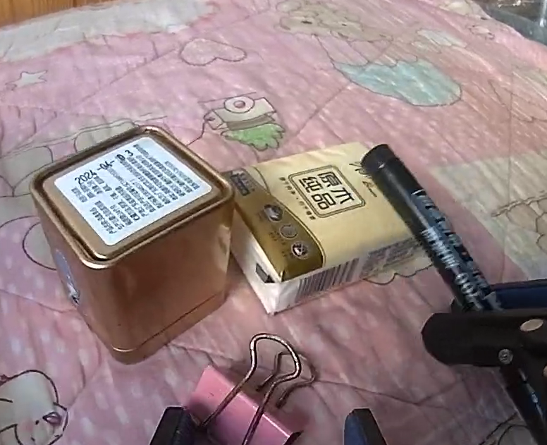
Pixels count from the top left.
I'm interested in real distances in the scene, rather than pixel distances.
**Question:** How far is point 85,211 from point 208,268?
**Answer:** Around 1.7 inches, point to point.

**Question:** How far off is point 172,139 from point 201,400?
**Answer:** roughly 3.2 inches

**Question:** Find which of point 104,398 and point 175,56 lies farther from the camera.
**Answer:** Point 175,56, I'd say.

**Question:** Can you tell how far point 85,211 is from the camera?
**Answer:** Roughly 4.2 inches from the viewpoint.

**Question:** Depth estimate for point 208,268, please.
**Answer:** About 5.2 inches from the camera.

